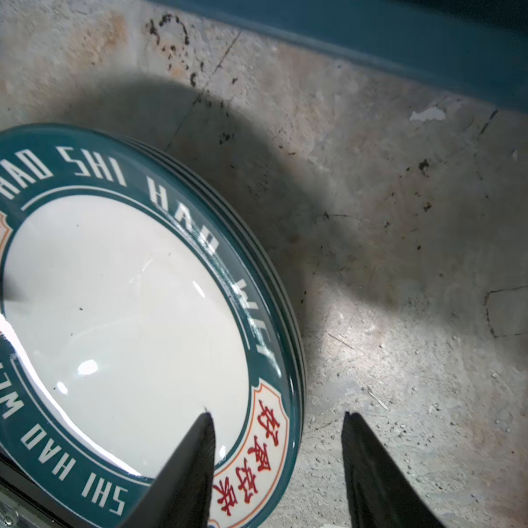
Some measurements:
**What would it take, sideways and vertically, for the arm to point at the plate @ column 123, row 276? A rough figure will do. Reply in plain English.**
7cm to the left and 2cm up to line up with the plate @ column 123, row 276.

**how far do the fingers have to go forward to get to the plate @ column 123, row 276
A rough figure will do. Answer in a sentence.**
I'd say 6cm.

